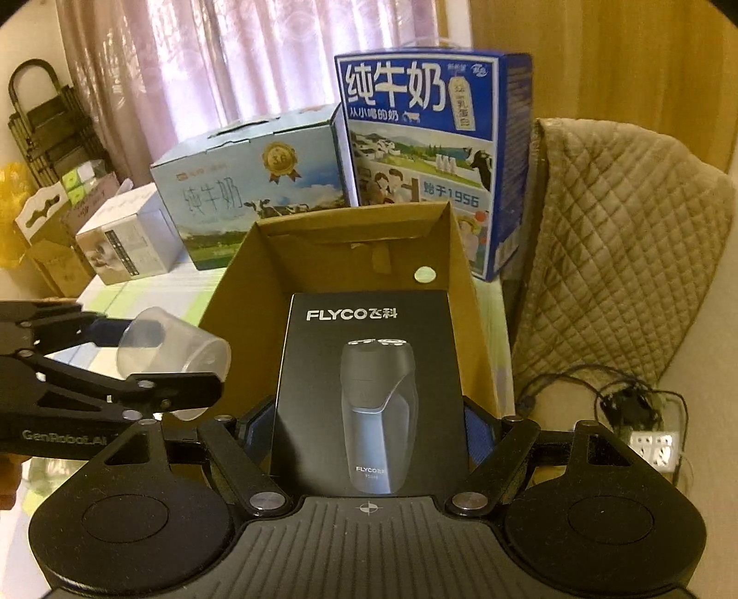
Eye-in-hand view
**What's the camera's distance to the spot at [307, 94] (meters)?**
1.134 m

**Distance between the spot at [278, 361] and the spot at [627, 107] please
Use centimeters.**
60.4 cm

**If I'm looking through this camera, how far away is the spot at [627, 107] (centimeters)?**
31.9 cm

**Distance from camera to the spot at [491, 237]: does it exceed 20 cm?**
Yep

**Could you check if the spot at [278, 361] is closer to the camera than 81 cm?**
Yep

